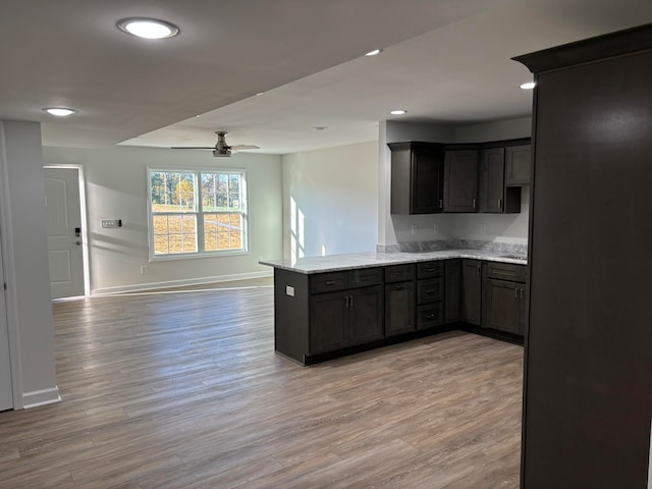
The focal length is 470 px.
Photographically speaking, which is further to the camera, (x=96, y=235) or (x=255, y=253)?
(x=255, y=253)

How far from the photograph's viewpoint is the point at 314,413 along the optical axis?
338cm

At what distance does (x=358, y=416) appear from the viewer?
333 centimetres

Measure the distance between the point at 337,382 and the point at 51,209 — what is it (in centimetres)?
563

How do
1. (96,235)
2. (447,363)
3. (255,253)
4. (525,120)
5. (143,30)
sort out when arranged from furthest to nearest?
(255,253) → (96,235) → (525,120) → (447,363) → (143,30)

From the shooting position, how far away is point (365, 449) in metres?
2.88

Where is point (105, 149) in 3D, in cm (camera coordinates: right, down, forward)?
(-357, -154, 767)

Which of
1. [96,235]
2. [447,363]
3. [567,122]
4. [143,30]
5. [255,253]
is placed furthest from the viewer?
[255,253]

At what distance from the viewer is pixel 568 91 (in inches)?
77.6

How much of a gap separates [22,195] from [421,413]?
328 centimetres

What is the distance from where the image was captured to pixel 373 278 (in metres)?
4.69

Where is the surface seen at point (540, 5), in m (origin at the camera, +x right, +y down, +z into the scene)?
(0.98, -1.09, 2.16)

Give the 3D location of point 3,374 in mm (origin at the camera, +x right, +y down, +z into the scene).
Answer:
(-2345, 945, 3449)

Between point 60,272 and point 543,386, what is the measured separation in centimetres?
727

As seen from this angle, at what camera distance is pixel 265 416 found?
3.35 meters

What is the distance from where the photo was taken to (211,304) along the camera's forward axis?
700cm

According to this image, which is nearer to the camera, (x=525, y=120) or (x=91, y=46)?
(x=91, y=46)

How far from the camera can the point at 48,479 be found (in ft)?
8.55

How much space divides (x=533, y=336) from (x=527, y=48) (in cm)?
169

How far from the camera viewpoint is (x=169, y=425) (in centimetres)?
321

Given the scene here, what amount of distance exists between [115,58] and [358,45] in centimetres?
102

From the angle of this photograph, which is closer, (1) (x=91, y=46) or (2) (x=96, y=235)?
(1) (x=91, y=46)

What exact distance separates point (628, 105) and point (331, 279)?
9.60 ft
